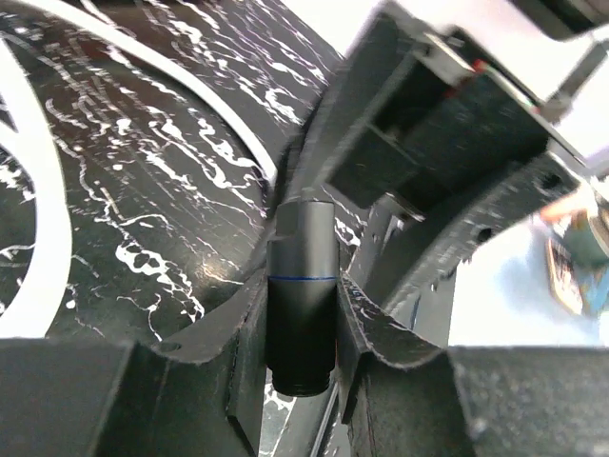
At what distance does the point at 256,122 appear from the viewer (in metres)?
0.481

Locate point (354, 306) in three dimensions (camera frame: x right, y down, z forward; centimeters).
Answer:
(1.4, 2.1, 10.8)

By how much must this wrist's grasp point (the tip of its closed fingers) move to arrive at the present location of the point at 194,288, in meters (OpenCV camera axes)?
(-0.097, 0.031, 0.181)

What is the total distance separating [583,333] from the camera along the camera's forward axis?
26.29 inches

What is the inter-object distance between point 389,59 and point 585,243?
32.81 inches

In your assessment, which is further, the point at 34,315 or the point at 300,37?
the point at 300,37

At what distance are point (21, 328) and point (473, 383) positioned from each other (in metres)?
0.293

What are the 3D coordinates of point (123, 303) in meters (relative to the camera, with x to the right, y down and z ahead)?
(-0.145, 0.057, 0.293)

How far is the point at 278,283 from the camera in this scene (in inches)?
4.75

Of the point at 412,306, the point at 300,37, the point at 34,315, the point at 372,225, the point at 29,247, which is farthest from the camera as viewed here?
the point at 300,37

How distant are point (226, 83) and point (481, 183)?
0.409 metres

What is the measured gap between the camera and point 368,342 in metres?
0.081

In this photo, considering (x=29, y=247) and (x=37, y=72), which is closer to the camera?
(x=29, y=247)

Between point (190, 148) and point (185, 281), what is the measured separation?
0.156 metres

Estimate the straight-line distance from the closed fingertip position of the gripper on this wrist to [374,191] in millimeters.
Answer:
79

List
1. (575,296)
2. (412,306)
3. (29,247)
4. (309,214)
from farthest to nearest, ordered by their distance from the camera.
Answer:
1. (575,296)
2. (412,306)
3. (29,247)
4. (309,214)

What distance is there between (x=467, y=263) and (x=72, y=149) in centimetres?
54.2

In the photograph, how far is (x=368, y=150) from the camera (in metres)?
0.186

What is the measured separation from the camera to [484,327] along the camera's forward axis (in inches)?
20.68

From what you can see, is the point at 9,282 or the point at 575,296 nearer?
the point at 9,282

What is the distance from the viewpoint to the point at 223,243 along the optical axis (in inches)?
14.47

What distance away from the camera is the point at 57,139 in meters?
0.328

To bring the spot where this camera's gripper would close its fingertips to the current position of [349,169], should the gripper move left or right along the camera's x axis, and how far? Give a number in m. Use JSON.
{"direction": "right", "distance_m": 0.026}

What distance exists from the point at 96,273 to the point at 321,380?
24.4 cm

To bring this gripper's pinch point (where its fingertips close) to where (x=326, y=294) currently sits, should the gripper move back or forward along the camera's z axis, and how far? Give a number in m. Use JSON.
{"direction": "back", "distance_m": 0.029}

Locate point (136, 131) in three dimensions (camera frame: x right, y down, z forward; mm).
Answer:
(-173, -102, 377)

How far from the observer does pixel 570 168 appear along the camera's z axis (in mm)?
140
